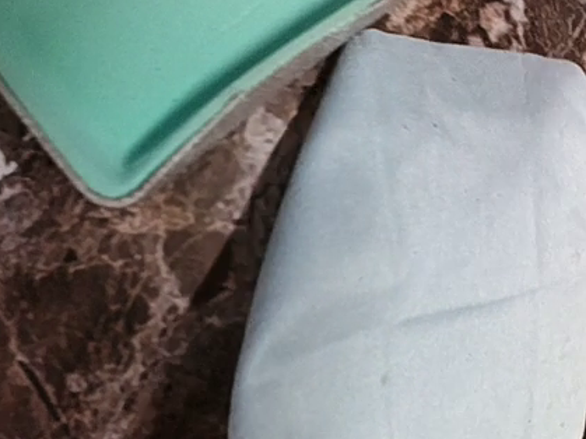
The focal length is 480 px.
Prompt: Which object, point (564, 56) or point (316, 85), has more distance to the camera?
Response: point (564, 56)

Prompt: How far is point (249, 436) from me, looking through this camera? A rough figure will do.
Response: 104 mm

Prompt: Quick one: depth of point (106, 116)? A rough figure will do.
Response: 98 mm

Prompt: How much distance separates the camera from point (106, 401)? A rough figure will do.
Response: 100 mm

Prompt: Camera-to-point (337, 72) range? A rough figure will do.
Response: 112 mm

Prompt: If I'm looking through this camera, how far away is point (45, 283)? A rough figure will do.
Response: 96 mm

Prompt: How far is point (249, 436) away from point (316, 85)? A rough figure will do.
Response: 85 mm

